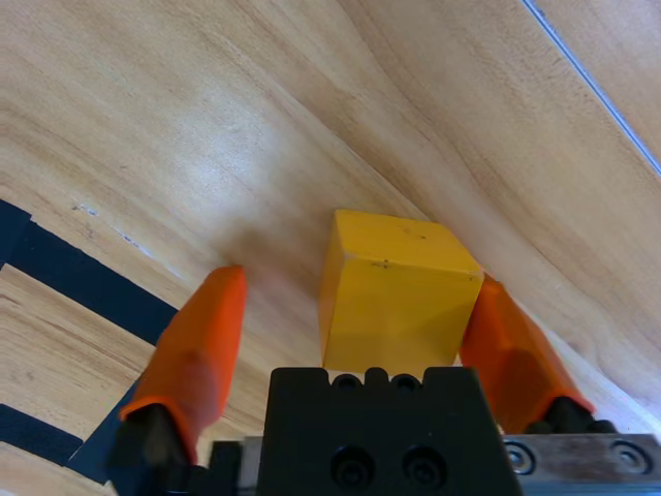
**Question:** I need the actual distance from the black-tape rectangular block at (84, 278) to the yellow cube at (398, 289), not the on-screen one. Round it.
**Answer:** 0.11m

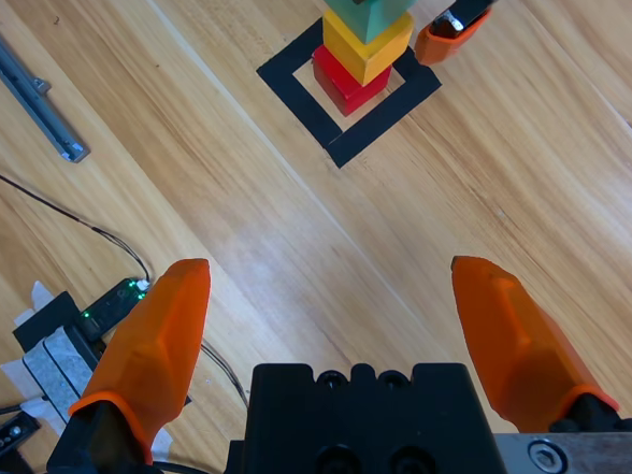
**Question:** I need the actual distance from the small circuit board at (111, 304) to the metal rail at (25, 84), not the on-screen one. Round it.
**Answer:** 0.18m

